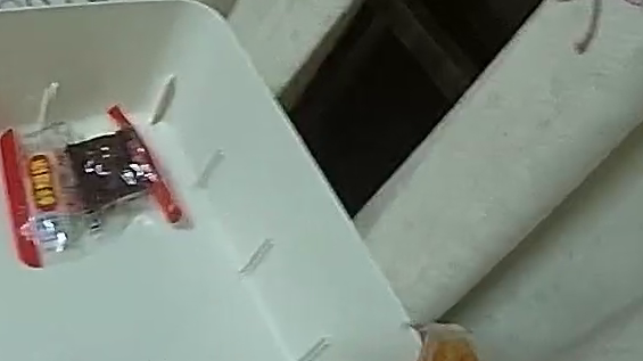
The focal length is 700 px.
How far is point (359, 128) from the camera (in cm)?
57.0
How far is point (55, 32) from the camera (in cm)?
33.6
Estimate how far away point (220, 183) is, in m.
0.390
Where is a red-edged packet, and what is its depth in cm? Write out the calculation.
Location: (67, 191)
Endpoints: (7, 202), (155, 158)
Apparent span = √((155 − 7)² + (202 − 158)²) = 154 px
Physical span ≈ 8.1 cm
Distance = focal length × physical span / apparent span = 700 × 8.1 / 154 = 36.8 cm
